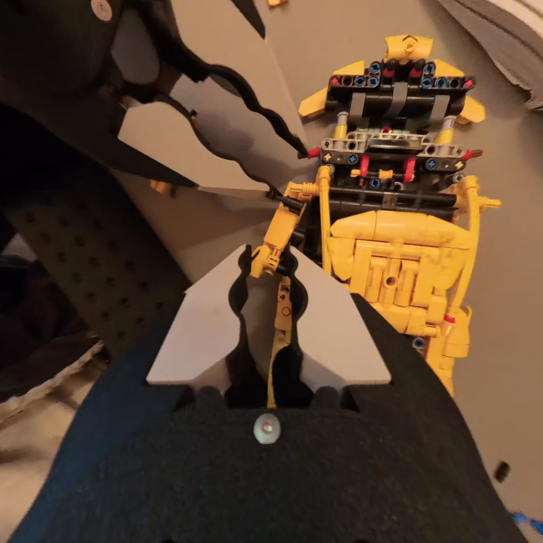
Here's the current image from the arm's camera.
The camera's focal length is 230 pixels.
In the depth comparison of the spot at pixel [301, 342] and the yellow-and-black brick model at [393, 264], the closer one is the spot at pixel [301, 342].
Measured from the camera, the spot at pixel [541, 269] is 166 mm away.
The extra depth of the spot at pixel [180, 88] over the spot at pixel [2, 21] is 114 mm.
The range from the camera to the spot at pixel [250, 66] is 108 mm.
